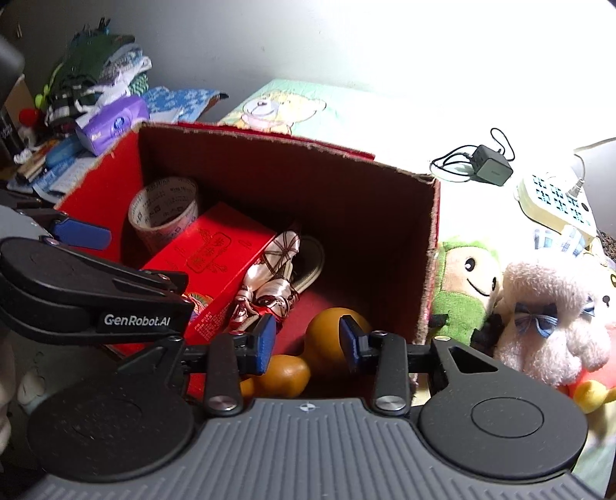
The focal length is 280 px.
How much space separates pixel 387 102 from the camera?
0.557 m

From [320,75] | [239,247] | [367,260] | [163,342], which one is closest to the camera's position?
[163,342]

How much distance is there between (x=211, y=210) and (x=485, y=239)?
1.124ft

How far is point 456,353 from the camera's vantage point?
0.255 feet

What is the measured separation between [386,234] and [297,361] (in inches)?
5.23

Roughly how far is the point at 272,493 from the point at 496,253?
275 mm

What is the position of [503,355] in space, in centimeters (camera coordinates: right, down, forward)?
(15.6, 8.5, 18.2)

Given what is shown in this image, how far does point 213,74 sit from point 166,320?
2.412 ft

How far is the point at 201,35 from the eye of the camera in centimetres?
53.8

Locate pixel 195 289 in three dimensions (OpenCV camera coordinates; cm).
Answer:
(-9.4, 3.3, 22.3)

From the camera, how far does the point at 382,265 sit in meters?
0.283

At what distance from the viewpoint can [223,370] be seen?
70 mm

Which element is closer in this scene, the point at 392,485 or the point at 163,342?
the point at 392,485

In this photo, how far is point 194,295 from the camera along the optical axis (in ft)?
0.720

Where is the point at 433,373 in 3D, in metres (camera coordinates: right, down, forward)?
(0.038, 0.038, 0.077)

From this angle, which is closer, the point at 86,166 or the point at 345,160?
the point at 345,160

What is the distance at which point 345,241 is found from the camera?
0.275 m

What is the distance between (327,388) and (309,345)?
0.042 metres

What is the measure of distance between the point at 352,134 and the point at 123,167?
0.366m

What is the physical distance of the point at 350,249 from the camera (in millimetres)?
282

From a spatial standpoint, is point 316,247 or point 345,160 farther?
point 316,247

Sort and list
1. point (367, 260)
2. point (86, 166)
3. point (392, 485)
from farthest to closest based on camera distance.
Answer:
point (86, 166), point (367, 260), point (392, 485)

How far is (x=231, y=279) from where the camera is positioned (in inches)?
9.04
